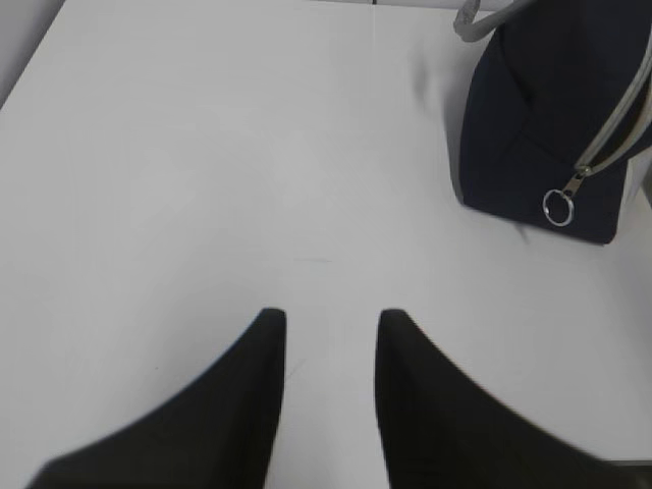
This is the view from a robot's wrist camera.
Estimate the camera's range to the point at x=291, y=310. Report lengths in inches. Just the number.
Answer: 15.7
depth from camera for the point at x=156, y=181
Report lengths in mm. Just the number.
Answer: 478
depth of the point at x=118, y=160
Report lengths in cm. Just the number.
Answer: 49.4
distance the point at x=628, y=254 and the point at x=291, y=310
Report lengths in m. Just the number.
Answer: 0.287
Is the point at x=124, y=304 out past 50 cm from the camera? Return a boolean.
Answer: False
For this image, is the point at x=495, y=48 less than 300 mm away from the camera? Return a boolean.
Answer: False
